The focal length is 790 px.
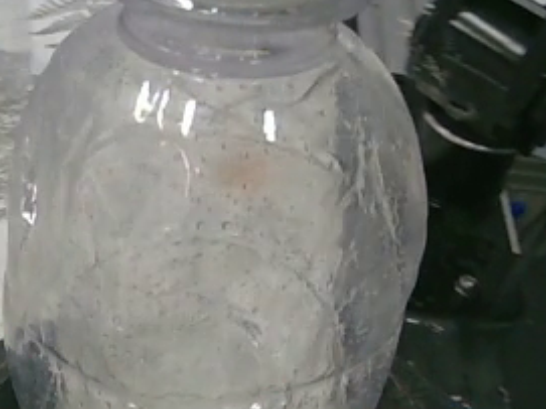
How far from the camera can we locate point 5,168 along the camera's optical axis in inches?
18.48

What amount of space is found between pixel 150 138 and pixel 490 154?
0.379m

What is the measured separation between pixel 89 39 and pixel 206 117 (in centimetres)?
2.0

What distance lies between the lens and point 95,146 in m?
0.092

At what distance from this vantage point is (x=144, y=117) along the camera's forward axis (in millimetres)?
90

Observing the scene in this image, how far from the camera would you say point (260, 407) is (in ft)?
0.325

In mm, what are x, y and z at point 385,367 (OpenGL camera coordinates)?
(16, -23, -114)

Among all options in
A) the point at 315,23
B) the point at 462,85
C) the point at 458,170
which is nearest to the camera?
the point at 315,23

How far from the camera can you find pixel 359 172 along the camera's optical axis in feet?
0.324

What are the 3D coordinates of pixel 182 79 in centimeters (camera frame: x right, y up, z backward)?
(-1.0, 1.4, -8.9)

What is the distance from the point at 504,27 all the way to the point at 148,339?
341mm

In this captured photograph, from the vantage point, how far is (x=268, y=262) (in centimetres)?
9.4

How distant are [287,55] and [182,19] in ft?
0.041

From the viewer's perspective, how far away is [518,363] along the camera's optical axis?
17.19 inches

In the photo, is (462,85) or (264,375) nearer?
(264,375)

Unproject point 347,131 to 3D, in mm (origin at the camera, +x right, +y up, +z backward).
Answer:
(9, 9, -97)

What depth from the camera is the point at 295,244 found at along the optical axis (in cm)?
9.5

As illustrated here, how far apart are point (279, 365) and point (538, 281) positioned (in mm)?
412

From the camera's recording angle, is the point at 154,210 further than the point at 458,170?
No

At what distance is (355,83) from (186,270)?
0.031 m

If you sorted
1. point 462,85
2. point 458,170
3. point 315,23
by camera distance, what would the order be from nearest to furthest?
1. point 315,23
2. point 462,85
3. point 458,170

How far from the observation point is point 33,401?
0.356 ft

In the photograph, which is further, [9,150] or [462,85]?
[9,150]
